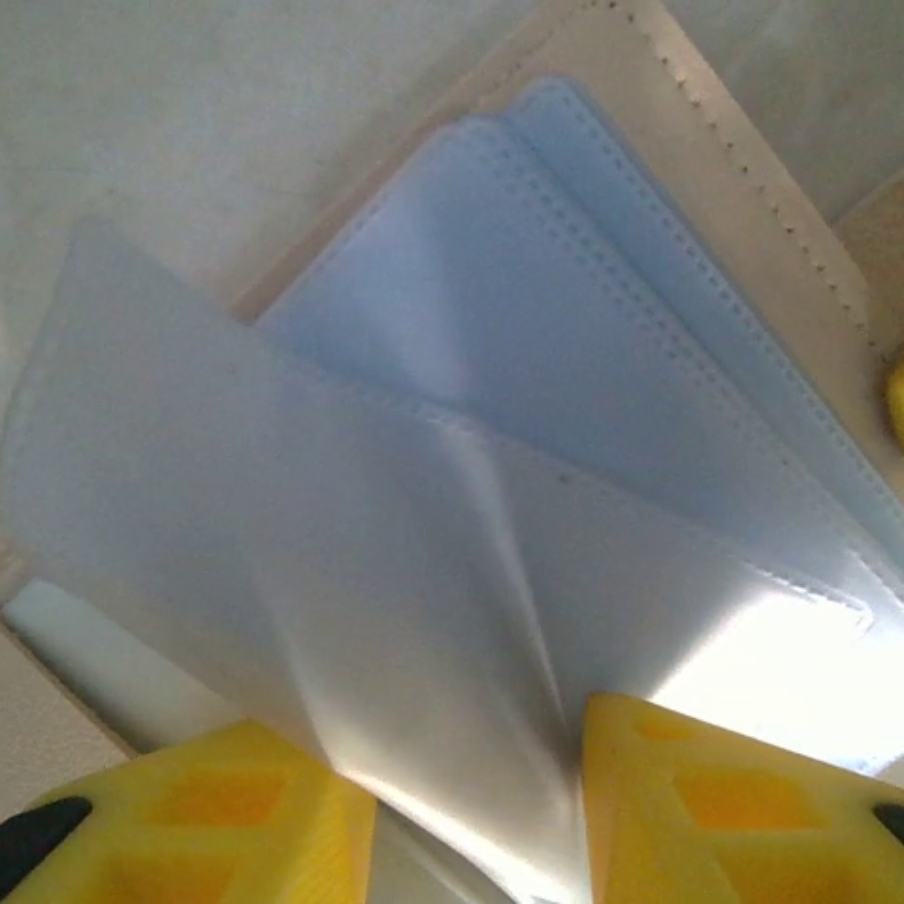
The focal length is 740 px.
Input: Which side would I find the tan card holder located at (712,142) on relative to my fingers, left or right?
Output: Right
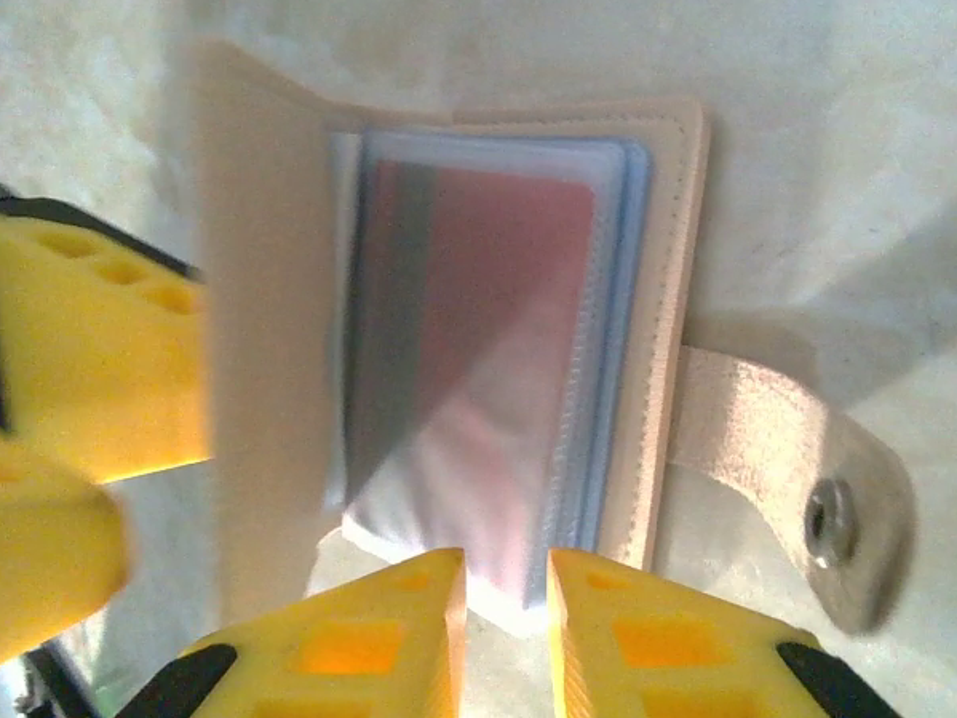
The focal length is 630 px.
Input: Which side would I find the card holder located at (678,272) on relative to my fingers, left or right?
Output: Right
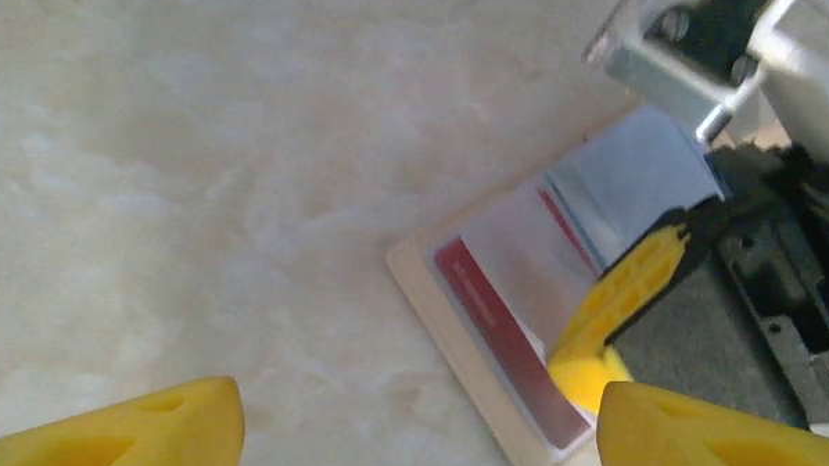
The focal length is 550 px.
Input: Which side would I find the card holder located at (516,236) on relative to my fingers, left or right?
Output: Right
